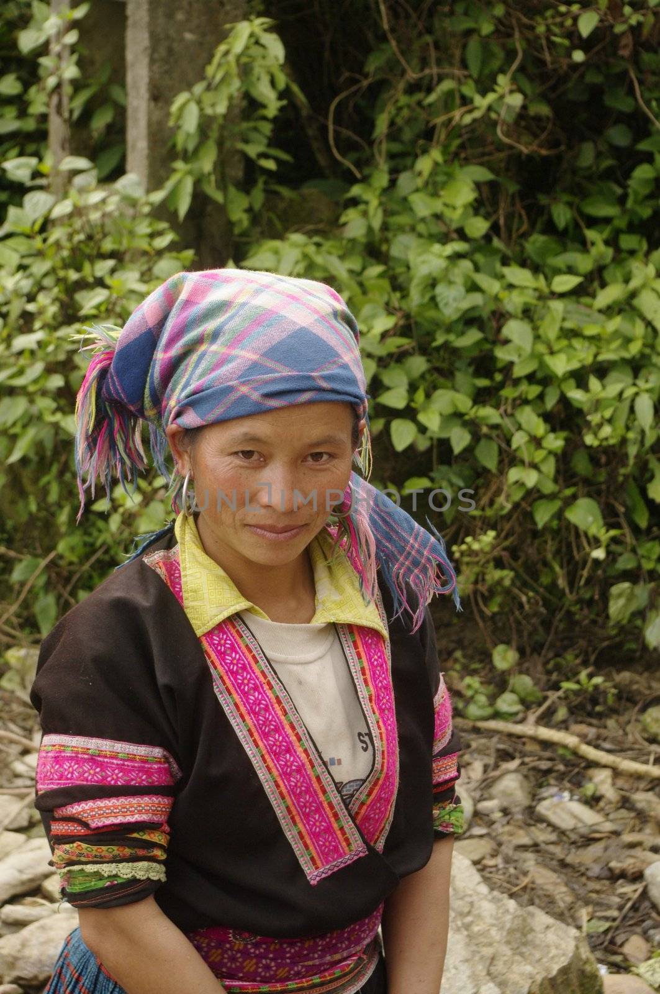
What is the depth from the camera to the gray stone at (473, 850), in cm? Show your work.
Edge pixels: (455, 849), (496, 849)
True size parallel to the image plane ≈ 11.7 cm
Size in pixels = 496 - 455 = 41 px
Focal length ≈ 1020 px
Distance = focal length × true size / size in pixels = 1020 × 11.7 / 41 = 291.1 cm
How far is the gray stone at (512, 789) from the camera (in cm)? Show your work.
Edge pixels: (501, 776), (524, 808)
True size parallel to the image plane ≈ 12.2 cm
Size in pixels = √((524 - 501)² + (808 - 776)²) = 39 px
Distance = focal length × true size / size in pixels = 1020 × 12.2 / 39 = 319.1 cm
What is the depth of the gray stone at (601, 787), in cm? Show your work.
Edge pixels: (598, 767), (608, 803)
True size parallel to the image plane ≈ 11.5 cm
Size in pixels = √((608 - 598)² + (803 - 767)²) = 37 px
Distance = focal length × true size / size in pixels = 1020 × 11.5 / 37 = 317.0 cm
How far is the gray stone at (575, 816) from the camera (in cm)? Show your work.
Edge pixels: (542, 800), (607, 833)
True size parallel to the image plane ≈ 21.5 cm
Size in pixels = √((607 - 542)² + (833 - 800)²) = 73 px
Distance = focal length × true size / size in pixels = 1020 × 21.5 / 73 = 300.4 cm
